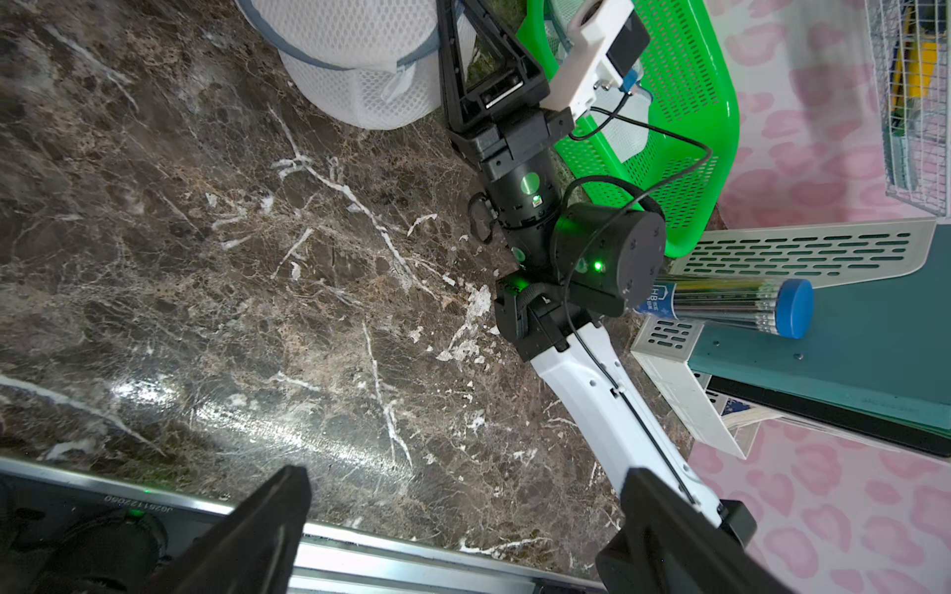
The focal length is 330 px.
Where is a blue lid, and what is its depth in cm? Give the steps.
Location: (794, 302)
Edges: (790, 337), (798, 279)
Span in pixels = sqrt((798 - 790)**2 + (337 - 279)**2) = 59 px
Real span ~ 6.4 cm
Depth = focal length * real span / span in pixels = 330 * 6.4 / 59 = 35.8 cm
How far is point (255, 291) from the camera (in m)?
0.295
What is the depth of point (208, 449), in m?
0.288
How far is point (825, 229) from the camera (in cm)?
47.3
